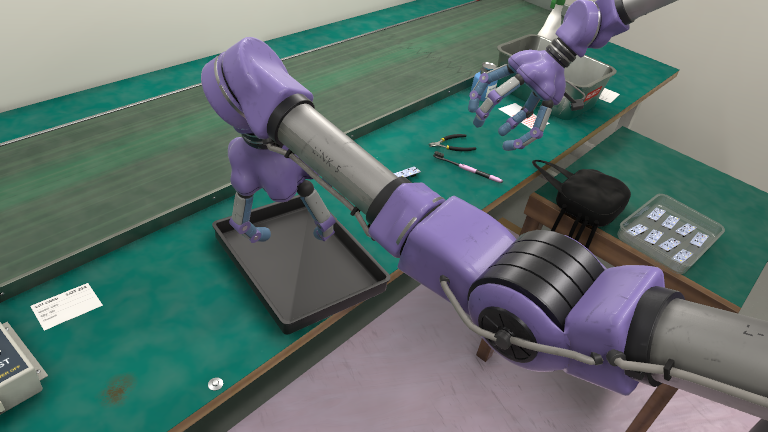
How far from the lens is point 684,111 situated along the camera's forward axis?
257.5 cm

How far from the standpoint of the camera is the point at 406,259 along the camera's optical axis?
1.866ft

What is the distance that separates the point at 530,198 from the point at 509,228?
0.996m

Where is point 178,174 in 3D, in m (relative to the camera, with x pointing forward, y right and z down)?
(1.213, -0.425, -0.086)

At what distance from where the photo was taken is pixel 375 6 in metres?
2.155

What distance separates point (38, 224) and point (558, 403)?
150.7cm

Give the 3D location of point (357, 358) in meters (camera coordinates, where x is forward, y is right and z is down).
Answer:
(1.857, -0.084, 0.452)

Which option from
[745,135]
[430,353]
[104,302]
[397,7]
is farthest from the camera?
[745,135]

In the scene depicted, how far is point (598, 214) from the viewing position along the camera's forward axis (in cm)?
136.9

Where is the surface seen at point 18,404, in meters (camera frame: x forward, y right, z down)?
(0.814, -0.508, 0.262)

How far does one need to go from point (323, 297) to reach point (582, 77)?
117.6 centimetres

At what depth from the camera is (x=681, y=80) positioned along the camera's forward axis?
2531 millimetres

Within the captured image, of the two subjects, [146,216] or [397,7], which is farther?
[397,7]

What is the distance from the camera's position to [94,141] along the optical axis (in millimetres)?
1264

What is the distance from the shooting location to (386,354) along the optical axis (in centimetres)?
188.4

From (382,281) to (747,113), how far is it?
6.900 feet

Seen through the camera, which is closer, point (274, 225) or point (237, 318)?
point (237, 318)

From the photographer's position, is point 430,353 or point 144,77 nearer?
point 144,77

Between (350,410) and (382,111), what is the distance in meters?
0.866

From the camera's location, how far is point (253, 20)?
1770mm

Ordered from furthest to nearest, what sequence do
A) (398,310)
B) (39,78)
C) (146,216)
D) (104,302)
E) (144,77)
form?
(398,310) > (144,77) > (39,78) > (146,216) > (104,302)

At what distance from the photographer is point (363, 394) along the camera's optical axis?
175.9cm

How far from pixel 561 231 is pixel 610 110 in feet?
1.714
